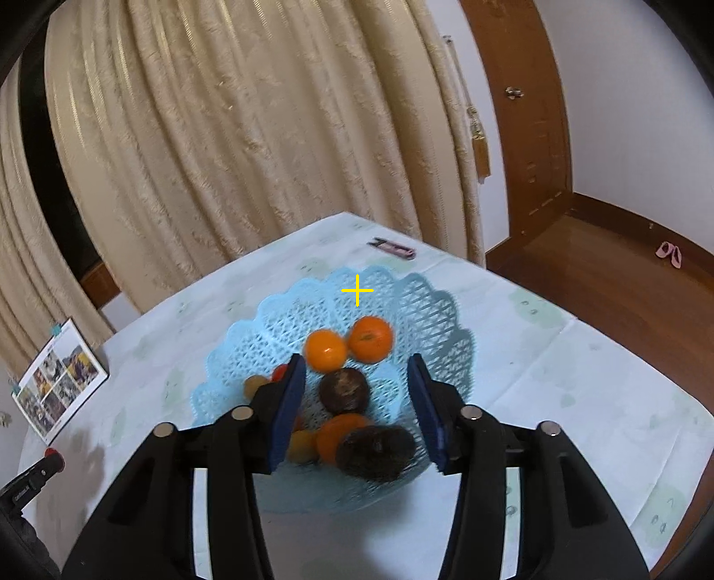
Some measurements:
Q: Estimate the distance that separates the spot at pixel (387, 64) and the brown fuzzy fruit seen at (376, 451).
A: Taking depth into account, the spot at pixel (387, 64) and the brown fuzzy fruit seen at (376, 451) are 91.9 centimeters apart.
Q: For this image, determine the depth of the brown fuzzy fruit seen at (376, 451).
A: The brown fuzzy fruit seen at (376, 451) sits 9.8 centimeters from the camera.
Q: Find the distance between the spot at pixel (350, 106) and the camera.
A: From the viewpoint of this photo, the spot at pixel (350, 106) is 65.3 centimeters away.
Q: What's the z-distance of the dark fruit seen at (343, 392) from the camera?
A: The distance between the camera and the dark fruit seen at (343, 392) comes out to 18.4 centimeters.
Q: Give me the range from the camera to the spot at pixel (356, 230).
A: The image puts the spot at pixel (356, 230) at a depth of 47.7 centimeters.
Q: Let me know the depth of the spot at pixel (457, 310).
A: The spot at pixel (457, 310) appears at a camera distance of 17.6 centimeters.
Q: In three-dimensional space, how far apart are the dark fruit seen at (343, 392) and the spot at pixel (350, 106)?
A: Measured in 3D, the distance from the dark fruit seen at (343, 392) to the spot at pixel (350, 106) is 76.2 centimeters.
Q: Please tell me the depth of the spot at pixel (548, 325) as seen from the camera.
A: The distance from the camera to the spot at pixel (548, 325) is 19.4 centimeters.
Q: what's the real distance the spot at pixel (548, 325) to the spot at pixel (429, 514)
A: The distance of the spot at pixel (548, 325) from the spot at pixel (429, 514) is about 17.7 centimeters.
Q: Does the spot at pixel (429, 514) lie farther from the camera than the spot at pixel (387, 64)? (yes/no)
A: No
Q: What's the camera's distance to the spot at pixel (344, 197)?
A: Along the camera's viewing axis, the spot at pixel (344, 197) is 78.7 centimeters out.
